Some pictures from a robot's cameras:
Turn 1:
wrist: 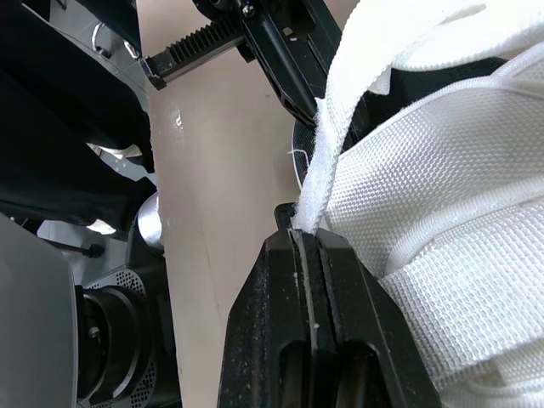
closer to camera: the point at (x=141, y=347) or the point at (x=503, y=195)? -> The point at (x=503, y=195)
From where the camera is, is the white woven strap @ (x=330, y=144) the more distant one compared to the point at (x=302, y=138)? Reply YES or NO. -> NO
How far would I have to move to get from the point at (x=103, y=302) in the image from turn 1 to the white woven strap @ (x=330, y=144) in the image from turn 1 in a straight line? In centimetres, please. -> Roughly 25.5 cm
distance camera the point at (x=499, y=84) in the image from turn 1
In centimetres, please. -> Roughly 9.5 cm
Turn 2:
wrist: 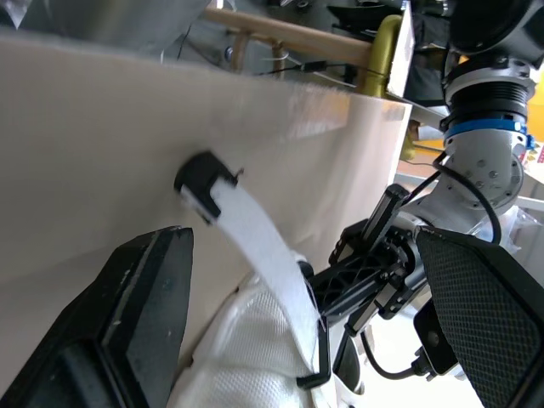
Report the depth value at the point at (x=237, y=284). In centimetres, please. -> Roughly 18.0 cm
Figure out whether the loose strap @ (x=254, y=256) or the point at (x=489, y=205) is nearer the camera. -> The loose strap @ (x=254, y=256)
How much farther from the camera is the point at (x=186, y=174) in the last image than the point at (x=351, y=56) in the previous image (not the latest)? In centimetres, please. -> 3.1 cm
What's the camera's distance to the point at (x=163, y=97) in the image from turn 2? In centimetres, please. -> Roughly 9.6 cm
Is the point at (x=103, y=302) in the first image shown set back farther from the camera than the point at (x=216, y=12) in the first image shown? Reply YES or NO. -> YES
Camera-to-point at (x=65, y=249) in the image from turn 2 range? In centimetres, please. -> Roughly 8.6 cm
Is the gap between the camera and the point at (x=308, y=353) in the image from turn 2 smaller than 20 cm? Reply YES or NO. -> YES
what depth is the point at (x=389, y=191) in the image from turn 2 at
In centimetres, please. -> Roughly 19.0 cm
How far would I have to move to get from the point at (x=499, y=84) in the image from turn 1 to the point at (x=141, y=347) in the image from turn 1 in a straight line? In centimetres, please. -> Roughly 28.5 cm
